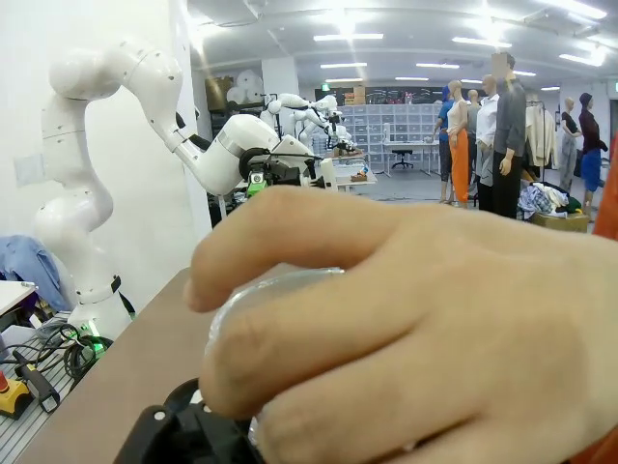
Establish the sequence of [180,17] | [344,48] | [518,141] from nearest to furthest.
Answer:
[180,17] → [518,141] → [344,48]

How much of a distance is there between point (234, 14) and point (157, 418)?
405.8 centimetres

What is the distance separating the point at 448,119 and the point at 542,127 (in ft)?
3.627

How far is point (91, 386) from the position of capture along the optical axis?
1.553 ft

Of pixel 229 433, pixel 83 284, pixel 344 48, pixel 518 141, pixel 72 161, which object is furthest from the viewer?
pixel 344 48

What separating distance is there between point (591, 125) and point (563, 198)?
4.275 ft

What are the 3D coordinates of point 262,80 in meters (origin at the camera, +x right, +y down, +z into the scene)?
(-0.602, -2.447, 4.905)

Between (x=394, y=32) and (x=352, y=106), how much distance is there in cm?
137.0

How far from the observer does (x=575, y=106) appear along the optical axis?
137.82 inches

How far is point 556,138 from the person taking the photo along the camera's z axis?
3382 millimetres

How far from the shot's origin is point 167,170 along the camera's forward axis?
67.83 inches

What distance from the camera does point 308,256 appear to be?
0.095 m

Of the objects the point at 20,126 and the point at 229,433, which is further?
the point at 20,126

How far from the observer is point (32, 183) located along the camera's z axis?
185.1 centimetres

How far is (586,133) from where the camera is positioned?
302.9 centimetres

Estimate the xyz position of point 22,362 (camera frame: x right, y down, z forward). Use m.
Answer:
(-0.686, 0.294, 0.631)

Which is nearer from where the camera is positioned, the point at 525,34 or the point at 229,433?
the point at 229,433

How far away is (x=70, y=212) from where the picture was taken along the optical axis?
2.153 ft

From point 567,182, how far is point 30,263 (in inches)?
228.23

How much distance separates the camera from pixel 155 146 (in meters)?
1.677

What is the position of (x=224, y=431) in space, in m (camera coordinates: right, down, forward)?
(-0.022, 0.052, 0.087)

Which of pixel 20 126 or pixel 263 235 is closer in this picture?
pixel 263 235

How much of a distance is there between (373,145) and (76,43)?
441.9cm
